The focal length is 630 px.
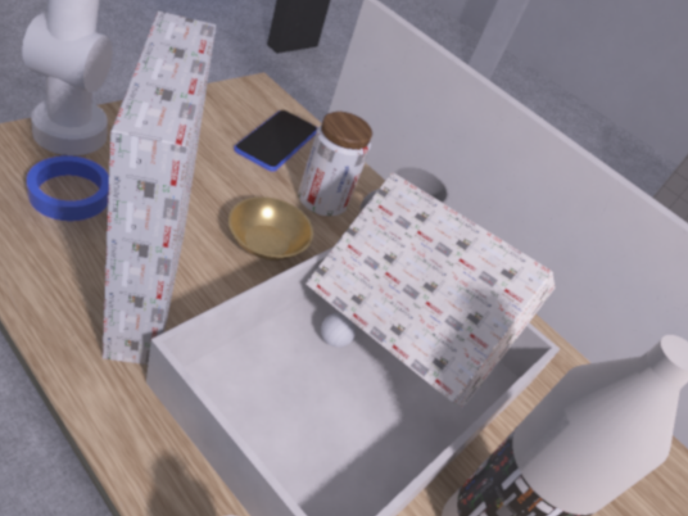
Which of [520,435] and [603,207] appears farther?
[603,207]

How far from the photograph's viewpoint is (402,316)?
0.661 metres

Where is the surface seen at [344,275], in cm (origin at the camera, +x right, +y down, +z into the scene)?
(0.1, 1.9, 69.9)

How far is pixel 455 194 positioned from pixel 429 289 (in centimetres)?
58.1

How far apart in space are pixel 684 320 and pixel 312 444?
64.9cm

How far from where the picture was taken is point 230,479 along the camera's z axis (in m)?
0.582

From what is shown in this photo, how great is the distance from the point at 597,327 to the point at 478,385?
1.699 ft

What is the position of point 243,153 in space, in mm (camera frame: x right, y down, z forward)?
(-152, -157, 941)

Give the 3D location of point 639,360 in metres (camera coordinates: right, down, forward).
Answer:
(0.205, 0.071, 0.444)

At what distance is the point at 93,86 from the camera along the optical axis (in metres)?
0.792

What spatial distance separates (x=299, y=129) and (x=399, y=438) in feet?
1.799

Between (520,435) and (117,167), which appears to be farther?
(520,435)

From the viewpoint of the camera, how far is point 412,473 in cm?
65.7

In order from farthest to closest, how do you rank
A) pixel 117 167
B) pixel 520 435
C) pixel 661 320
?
pixel 661 320 → pixel 520 435 → pixel 117 167

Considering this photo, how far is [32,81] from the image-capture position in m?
2.119

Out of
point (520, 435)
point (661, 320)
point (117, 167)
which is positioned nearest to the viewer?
point (117, 167)

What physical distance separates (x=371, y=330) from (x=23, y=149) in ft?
1.738

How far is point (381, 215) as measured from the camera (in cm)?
70.6

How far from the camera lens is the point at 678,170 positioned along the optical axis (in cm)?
206.0

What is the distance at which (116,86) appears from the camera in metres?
2.232

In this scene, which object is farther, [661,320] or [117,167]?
[661,320]

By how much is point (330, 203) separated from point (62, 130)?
0.370 metres

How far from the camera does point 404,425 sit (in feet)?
2.278
